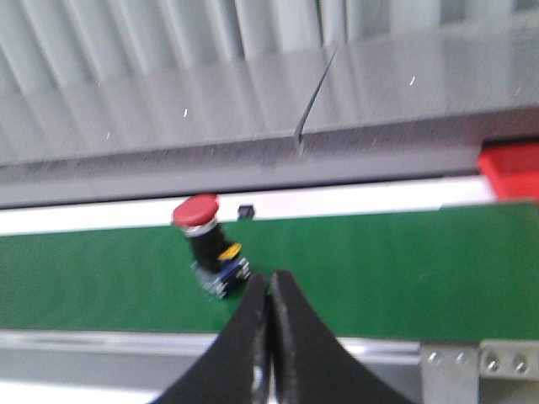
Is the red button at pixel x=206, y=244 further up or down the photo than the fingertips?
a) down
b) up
b
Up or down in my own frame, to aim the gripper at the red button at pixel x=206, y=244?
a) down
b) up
a
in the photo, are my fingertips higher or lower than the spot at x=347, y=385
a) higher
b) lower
a
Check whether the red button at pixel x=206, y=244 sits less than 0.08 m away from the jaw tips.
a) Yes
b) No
b
